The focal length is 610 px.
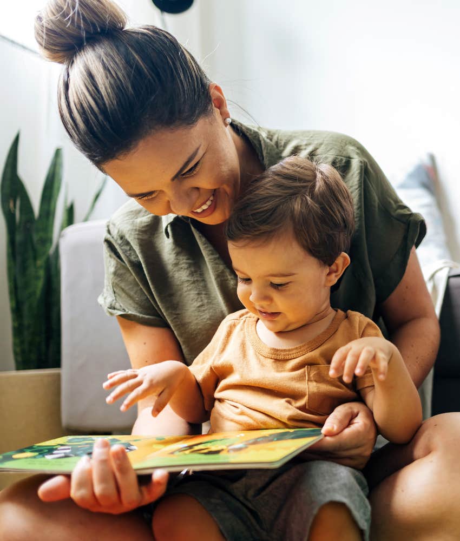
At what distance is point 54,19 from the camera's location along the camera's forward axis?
0.90m

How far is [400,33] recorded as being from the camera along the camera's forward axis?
7.07 feet

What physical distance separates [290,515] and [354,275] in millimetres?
448

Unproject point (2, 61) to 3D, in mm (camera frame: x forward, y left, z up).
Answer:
(1841, 683, 626)

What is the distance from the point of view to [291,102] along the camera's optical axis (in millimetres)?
2322

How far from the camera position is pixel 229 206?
3.16 ft

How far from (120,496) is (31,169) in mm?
1507

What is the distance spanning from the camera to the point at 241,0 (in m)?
2.40

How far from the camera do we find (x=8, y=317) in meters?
1.85

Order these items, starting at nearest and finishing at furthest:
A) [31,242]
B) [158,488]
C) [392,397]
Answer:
[158,488] → [392,397] → [31,242]

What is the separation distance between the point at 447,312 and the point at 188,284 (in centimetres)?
54

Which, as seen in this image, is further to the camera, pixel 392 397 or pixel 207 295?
pixel 207 295

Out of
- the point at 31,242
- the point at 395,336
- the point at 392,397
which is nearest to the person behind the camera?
the point at 392,397

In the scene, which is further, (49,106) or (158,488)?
(49,106)

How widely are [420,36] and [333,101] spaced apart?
365 millimetres

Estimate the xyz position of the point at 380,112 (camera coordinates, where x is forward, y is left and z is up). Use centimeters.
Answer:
(220, -54, 57)

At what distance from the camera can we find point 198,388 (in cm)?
94

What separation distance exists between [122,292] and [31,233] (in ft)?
2.31

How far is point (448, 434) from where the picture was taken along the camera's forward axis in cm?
76

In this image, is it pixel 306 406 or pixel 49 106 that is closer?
pixel 306 406

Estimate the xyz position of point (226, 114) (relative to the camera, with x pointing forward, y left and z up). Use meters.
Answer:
(0.99, 0.01, 0.25)

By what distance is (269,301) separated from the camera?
84cm

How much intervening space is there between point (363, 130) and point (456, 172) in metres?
0.36
